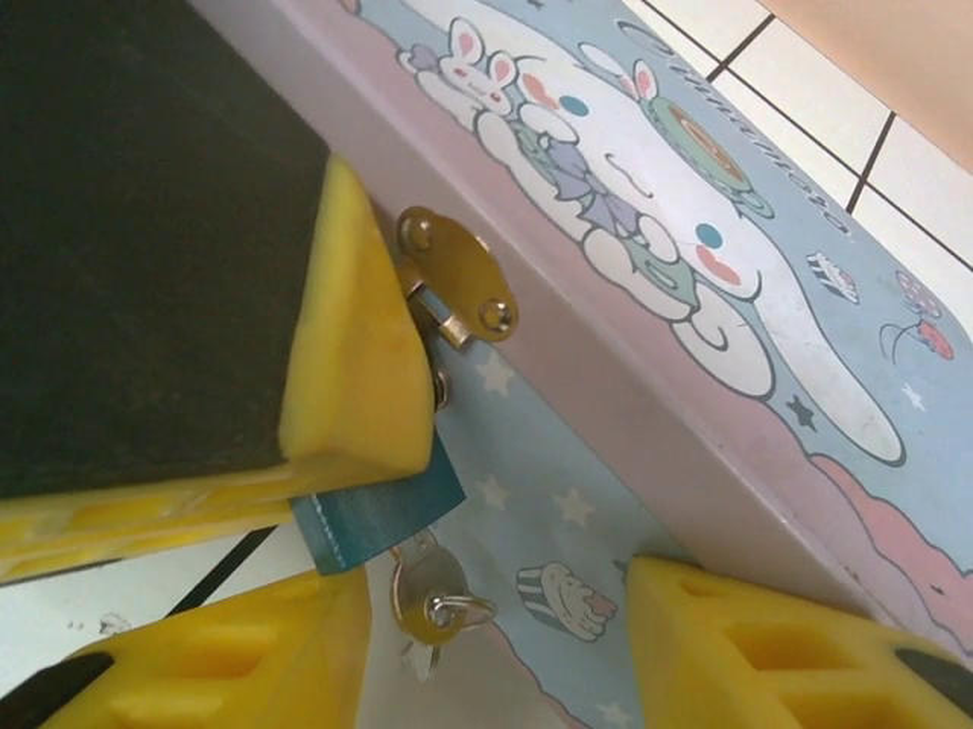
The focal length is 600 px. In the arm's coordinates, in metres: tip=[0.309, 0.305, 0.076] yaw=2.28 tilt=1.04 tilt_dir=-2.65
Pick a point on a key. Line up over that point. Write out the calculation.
Key: pixel (420, 585)
Spot straight below the gripper: (458, 614)
Error right in the picture ≈ -0.007 m
Error up in the picture ≈ 0.005 m
Picture right, in the arm's axes = (cos(yaw), sin(yaw)) = (cos(2.28), sin(2.28)) = (-0.651, 0.759)
Picture up, in the arm's axes = (-sin(yaw), cos(yaw)) = (-0.759, -0.651)
Move = error right · picture right + error up · picture up = -0.007 · (-0.651, 0.759) + 0.005 · (-0.759, -0.651) = (0.001, -0.009) m
Goal = tip + move = (0.309, 0.305) + (0.001, -0.009) = (0.310, 0.296) m
Distance to move = √(0.001² + (-0.009)²) = 0.009 m
Lined up already (within 0.02 m)? 0.009 < 0.02, so yes
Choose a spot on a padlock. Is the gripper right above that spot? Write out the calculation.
Padlock: pixel (380, 509)
Spot straight below the gripper: (458, 614)
Error right in the picture ≈ -0.022 m
Error up in the picture ≈ 0.006 m
Picture right, in the arm's axes = (cos(yaw), sin(yaw)) = (cos(2.28), sin(2.28)) = (-0.651, 0.759)
Picture up, in the arm's axes = (-sin(yaw), cos(yaw)) = (-0.759, -0.651)
Move = error right · picture right + error up · picture up = -0.022 · (-0.651, 0.759) + 0.006 · (-0.759, -0.651) = (0.010, -0.021) m
Goal = tip + move = (0.309, 0.305) + (0.010, -0.021) = (0.319, 0.284) m
Distance to move = √(0.010² + (-0.021)²) = 0.023 m
Lined up (within 0.02 m)? 0.023 ≥ 0.02, so no
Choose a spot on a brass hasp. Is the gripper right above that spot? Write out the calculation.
Brass hasp: pixel (456, 292)
Spot straight below the gripper: (458, 614)
Error right in the picture ≈ -0.016 m
Error up in the picture ≈ 0.035 m
Picture right, in the arm's axes = (cos(yaw), sin(yaw)) = (cos(2.28), sin(2.28)) = (-0.651, 0.759)
Picture up, in the arm's axes = (-sin(yaw), cos(yaw)) = (-0.759, -0.651)
Move = error right · picture right + error up · picture up = -0.016 · (-0.651, 0.759) + 0.035 · (-0.759, -0.651) = (-0.016, -0.035) m
Goal = tip + move = (0.309, 0.305) + (-0.016, -0.035) = (0.293, 0.270) m
Distance to move = √((-0.016)² + (-0.035)²) = 0.038 m
Lined up (within 0.02 m)? 0.038 ≥ 0.02, so no
